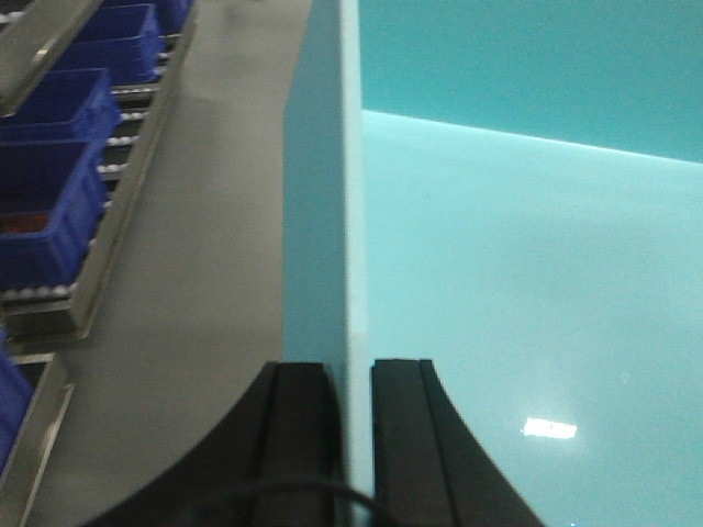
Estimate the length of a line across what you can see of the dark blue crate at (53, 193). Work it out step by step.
Physical size ~ 35.8 cm
Endpoints: (53, 143), (53, 284)
Apparent size = 284 - 143 = 141 px
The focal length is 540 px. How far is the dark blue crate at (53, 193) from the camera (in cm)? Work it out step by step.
Depth = focal length * physical size / apparent size = 540 * 35.8 / 141 = 137.1 cm
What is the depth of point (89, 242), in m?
1.403
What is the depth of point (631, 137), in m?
0.262
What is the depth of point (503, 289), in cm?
23.0
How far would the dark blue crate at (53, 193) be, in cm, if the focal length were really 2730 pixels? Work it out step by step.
Depth = focal length * physical size / apparent size = 2730 * 35.8 / 141 = 693.1 cm
